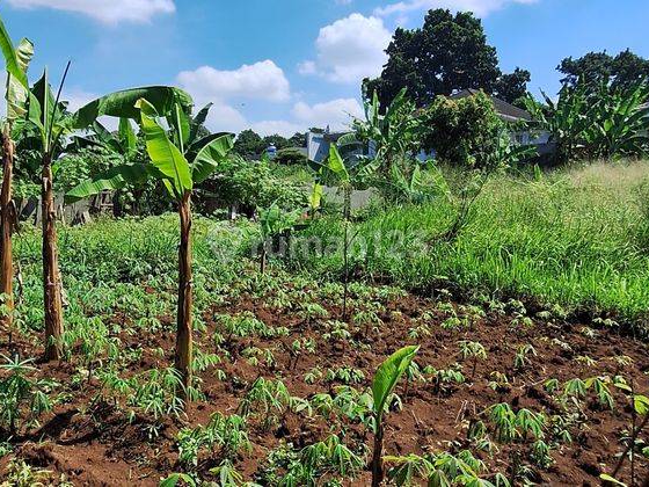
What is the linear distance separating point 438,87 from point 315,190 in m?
45.1

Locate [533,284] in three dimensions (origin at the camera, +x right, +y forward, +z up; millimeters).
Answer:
(2421, 6053, -476)

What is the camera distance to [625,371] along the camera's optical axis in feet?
13.6

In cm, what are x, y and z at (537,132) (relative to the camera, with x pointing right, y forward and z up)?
(892, 2193, 464)

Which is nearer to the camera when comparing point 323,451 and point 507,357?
point 323,451

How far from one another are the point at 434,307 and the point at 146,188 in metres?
9.77

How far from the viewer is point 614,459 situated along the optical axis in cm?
283

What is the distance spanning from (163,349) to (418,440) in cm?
207

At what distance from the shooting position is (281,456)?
2613 millimetres

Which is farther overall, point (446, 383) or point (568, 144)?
point (568, 144)

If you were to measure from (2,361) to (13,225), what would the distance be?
112 cm

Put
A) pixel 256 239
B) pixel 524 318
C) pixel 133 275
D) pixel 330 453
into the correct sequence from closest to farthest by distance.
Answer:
pixel 330 453, pixel 524 318, pixel 133 275, pixel 256 239

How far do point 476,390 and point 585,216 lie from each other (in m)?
5.99

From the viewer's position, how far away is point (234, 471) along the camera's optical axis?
2.30 m

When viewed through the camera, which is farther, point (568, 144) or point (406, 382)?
point (568, 144)

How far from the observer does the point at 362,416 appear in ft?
8.59

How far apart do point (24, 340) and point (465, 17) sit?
51919 mm

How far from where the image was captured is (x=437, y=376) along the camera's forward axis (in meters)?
3.70

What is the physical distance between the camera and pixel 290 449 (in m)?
2.70

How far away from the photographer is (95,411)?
295 centimetres

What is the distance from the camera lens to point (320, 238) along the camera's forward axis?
8.34 metres

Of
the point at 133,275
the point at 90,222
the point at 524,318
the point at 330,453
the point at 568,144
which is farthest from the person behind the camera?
the point at 568,144

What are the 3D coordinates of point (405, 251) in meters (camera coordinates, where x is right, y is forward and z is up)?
(1.17, 7.59, -0.11)
